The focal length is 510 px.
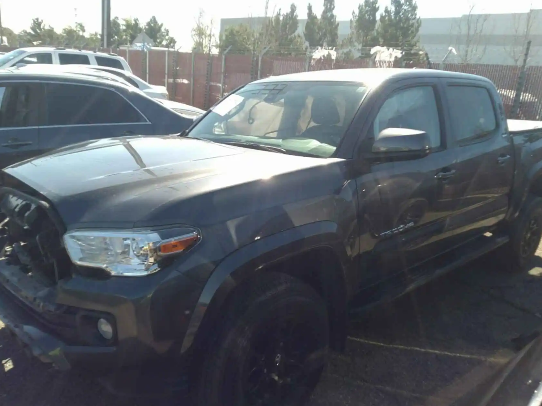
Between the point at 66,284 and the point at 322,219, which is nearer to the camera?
the point at 66,284

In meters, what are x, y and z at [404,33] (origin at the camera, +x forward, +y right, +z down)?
(42.12, 11.01, -13.97)

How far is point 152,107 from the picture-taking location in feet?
20.3

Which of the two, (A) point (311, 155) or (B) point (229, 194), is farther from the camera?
(A) point (311, 155)

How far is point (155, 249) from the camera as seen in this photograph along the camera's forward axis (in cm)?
213

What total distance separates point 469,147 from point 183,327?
2.77 meters

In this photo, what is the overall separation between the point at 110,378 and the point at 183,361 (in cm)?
31

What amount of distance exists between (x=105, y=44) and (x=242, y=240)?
25277 mm

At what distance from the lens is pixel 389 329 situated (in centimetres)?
384

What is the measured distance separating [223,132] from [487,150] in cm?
213

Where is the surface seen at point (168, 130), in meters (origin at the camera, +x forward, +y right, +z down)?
(6.15, -1.24, -0.88)

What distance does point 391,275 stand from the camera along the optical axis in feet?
11.1

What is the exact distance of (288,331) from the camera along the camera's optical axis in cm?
261

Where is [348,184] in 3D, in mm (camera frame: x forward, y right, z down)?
(2877, 439, -106)

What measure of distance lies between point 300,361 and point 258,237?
0.78 meters

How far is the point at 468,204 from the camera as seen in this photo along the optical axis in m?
3.93

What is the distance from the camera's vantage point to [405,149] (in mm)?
2997

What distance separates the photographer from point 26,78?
548 centimetres

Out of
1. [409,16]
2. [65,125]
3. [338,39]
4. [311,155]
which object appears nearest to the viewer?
[311,155]

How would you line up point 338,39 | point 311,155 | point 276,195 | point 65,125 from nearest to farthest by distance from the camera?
point 276,195 → point 311,155 → point 65,125 → point 338,39

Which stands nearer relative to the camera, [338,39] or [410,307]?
[410,307]

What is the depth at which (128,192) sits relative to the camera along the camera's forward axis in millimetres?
2368

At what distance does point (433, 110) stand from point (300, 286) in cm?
194
